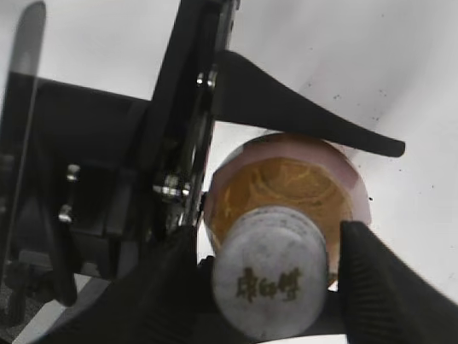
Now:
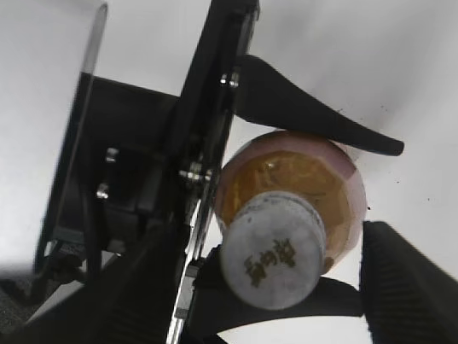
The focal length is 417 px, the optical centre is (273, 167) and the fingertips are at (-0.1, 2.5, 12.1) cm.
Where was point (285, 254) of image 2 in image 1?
[284, 281]
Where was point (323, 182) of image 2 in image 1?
[323, 191]
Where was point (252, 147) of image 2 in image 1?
[245, 152]
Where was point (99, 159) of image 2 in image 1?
[60, 176]
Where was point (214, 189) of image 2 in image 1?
[200, 199]
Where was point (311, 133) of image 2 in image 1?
[301, 135]
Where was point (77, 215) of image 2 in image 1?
[39, 239]
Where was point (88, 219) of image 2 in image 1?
[53, 243]
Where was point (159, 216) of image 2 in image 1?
[132, 238]
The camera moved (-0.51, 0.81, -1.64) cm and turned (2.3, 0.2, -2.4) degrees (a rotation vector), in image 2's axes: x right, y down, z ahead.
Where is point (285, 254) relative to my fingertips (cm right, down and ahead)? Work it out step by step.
In image 1: (284, 281)
Lens distortion: small
Corrected for the turn = (284, 281) rotated by (-2.3, -0.2, 2.4) degrees = (277, 300)
Parallax in y = 300 − 254 = 46 px
Pixels from centre = 300 − 167 = 133 px
Depth = (focal length × move down − pixels from centre × move ahead) ÷ parallax = (417 × 0.81 − 133 × (-1.64)) ÷ 46 = (337.77 − (-218.12)) ÷ 46 = 555.89 ÷ 46 = 12.1 cm
Right of the camera = (x − centre x) × depth ÷ focal length = (285 − 273) × 12.1 ÷ 417 = 0.3 cm
Down from the camera = (y − centre y) × depth ÷ focal length = (254 − 167) × 12.1 ÷ 417 = 2.5 cm
Offset = (right, down, depth) − fingertips = (0.3, 2.5, 12.1) − (-0.1, 2.5, 12.1) = (0.4, 0.0, 0.0) cm
Would the fingertips close on that exact spot? yes
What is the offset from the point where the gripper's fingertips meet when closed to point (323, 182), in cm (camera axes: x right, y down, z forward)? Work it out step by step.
In image 1: (323, 191)
Lens distortion: small
Corrected for the turn = (323, 191) rotated by (-2.3, -0.2, 2.4) degrees = (320, 210)
Parallax in y = 210 − 182 = 28 px
Pixels from centre = 210 − 167 = 43 px
Depth = (focal length × move down − pixels from centre × move ahead) ÷ parallax = (417 × 0.81 − 43 × (-1.64)) ÷ 28 = (337.77 − (-70.52)) ÷ 28 = 408.29 ÷ 28 = 14.6 cm
Right of the camera = (x − centre x) × depth ÷ focal length = (323 − 273) × 14.6 ÷ 417 = 1.8 cm
Down from the camera = (y − centre y) × depth ÷ focal length = (182 − 167) × 14.6 ÷ 417 = 0.5 cm
Offset = (right, down, depth) − fingertips = (1.8, 0.5, 14.6) − (-0.1, 2.5, 12.1) = (1.9, -2.0, 2.5) cm
Would the fingertips close on that exact spot? no
